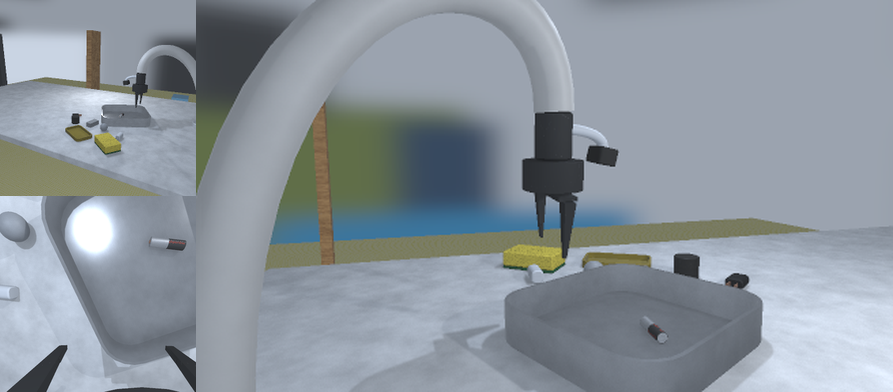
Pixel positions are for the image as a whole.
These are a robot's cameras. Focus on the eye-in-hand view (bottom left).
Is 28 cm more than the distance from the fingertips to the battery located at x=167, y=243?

yes

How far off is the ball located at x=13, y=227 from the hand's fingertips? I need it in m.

Around 0.208 m to the ball located at x=13, y=227.

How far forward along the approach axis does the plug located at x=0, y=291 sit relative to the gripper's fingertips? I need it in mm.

Close to 101 mm.

